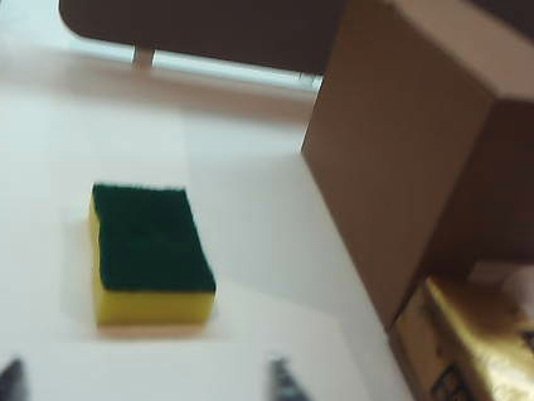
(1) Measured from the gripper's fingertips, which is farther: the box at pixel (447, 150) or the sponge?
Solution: The box.
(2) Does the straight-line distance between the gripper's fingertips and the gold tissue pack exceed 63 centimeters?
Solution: Nope.
